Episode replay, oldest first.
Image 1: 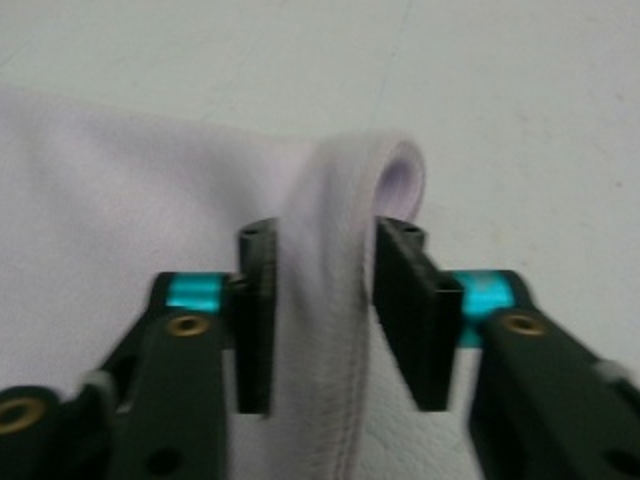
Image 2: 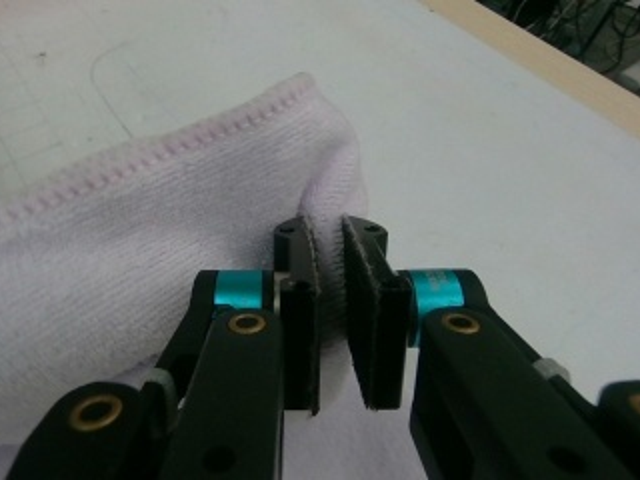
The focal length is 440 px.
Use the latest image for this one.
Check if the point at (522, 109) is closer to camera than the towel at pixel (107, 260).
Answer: no
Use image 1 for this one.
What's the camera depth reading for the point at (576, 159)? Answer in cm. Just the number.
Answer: 17.8
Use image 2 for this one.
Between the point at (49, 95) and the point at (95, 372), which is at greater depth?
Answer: point at (49, 95)
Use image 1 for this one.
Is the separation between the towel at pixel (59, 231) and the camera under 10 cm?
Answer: no
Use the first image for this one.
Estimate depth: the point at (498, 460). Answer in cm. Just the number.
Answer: 6.6
